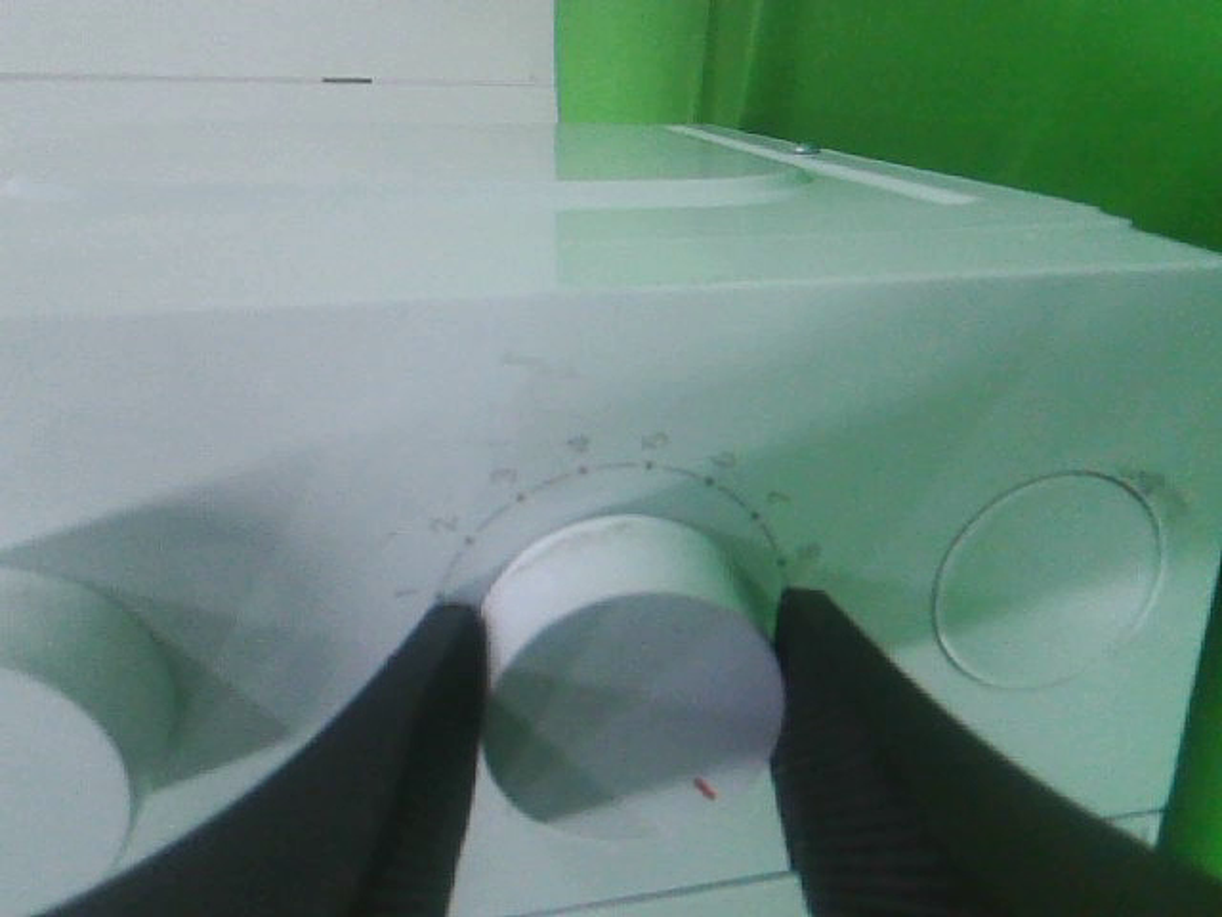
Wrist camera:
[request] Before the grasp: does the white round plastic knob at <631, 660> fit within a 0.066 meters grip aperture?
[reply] Yes
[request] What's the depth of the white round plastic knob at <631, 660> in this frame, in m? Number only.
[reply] 0.106
